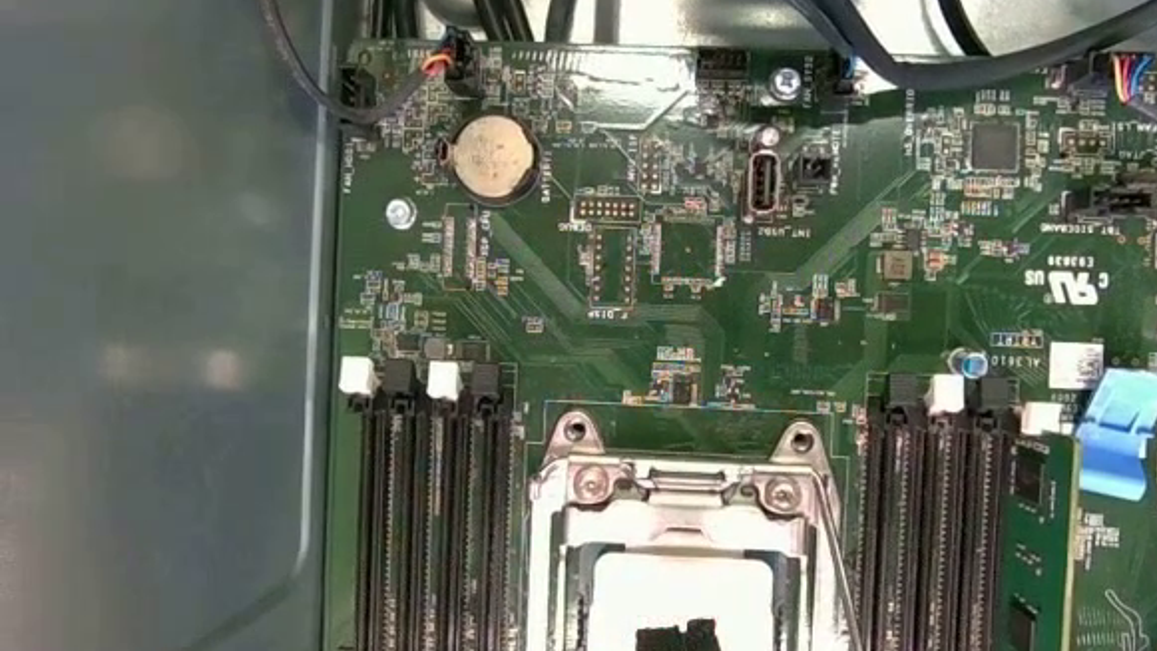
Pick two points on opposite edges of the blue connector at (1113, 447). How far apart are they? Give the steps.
Physical span ≈ 3.1 cm
Edges: (1101, 495), (1135, 370)
Span in pixels = sqrt((1135 - 1101)^2 + (495 - 370)^2) = 130 px
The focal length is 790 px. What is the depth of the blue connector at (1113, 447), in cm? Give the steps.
Distance = focal length * physical span / span in pixels = 790 * 3.1 / 130 = 18.8 cm
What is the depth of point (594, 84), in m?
0.196
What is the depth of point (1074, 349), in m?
0.192
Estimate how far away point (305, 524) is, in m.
0.192
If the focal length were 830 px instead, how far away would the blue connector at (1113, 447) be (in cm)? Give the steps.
Distance = focal length * physical span / span in pixels = 830 * 3.1 / 130 = 19.8 cm
